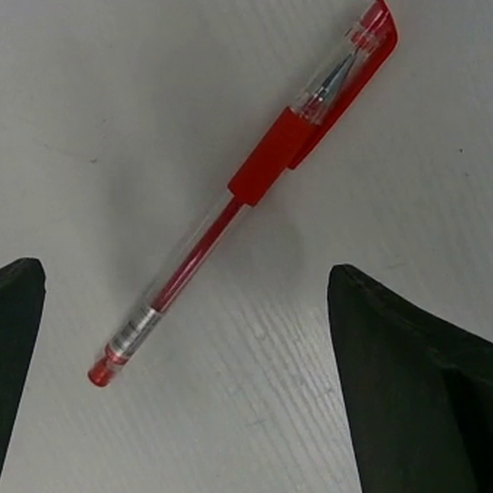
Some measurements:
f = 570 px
Measured from the fingertips, the red pen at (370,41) is 7.8 cm away.
